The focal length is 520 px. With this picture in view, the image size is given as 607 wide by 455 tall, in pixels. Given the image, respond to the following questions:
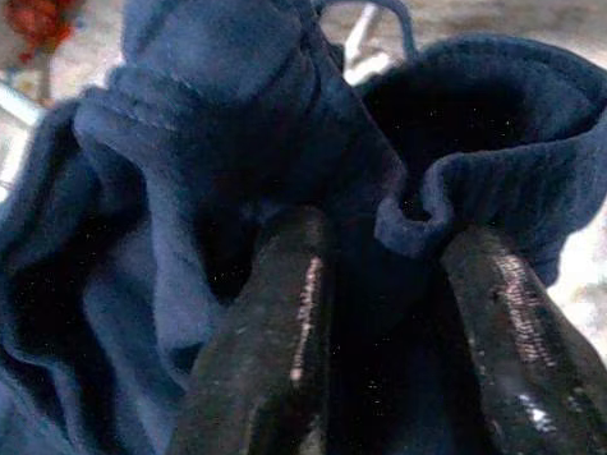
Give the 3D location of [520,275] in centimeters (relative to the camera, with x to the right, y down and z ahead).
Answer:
(2.9, 0.6, 6.7)

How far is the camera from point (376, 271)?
0.295 feet

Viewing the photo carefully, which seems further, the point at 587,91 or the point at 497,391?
the point at 587,91

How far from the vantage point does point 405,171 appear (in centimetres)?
9.8

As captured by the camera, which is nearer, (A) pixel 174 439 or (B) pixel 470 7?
(A) pixel 174 439

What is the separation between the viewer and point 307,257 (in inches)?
2.89

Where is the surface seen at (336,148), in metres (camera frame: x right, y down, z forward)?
(0.006, -0.015, 0.098)

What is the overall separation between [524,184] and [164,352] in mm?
71

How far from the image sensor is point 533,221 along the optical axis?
9.4cm

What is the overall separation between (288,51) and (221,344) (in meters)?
0.054

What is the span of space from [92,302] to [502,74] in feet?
0.316

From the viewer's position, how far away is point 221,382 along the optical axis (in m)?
0.058

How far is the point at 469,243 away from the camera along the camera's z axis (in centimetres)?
7.5

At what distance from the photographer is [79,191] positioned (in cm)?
10.8

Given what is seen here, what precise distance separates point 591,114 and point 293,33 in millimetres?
60

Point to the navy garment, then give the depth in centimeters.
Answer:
(252, 123), 9.2 centimeters

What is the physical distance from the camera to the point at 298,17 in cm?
9.3

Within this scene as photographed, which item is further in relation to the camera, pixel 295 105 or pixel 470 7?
pixel 470 7
